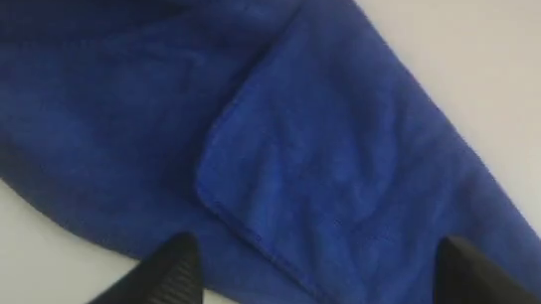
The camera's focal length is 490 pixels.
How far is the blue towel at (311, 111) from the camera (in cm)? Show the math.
True size ≈ 16.9 cm
Edges: (227, 295), (359, 9)
Apparent size = √((359 − 227)² + (295 − 9)²) = 315 px
Distance = focal length × true size ÷ apparent size = 490 × 16.9 ÷ 315 = 26.3 cm
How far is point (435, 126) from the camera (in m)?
0.267
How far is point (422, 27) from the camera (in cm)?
28.0
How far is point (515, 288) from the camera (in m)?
0.092
